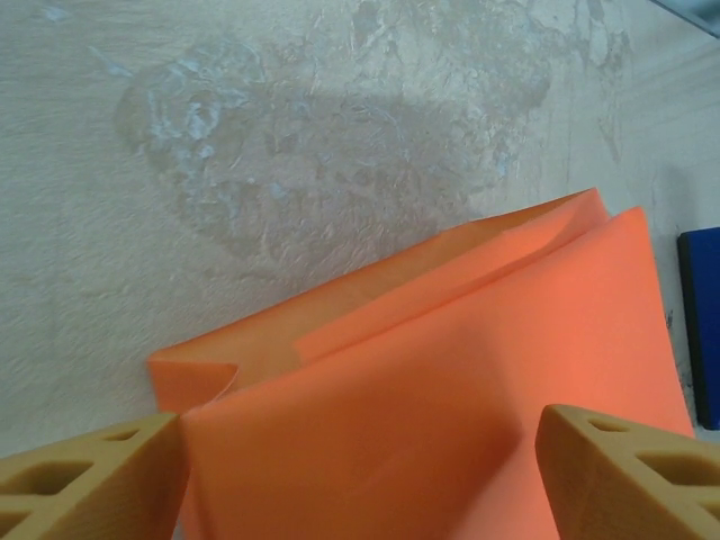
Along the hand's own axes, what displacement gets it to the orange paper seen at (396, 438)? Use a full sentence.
From the current fingertip position, the orange paper is reached by moving 0.8 cm right, 0.0 cm down and 0.3 cm back.

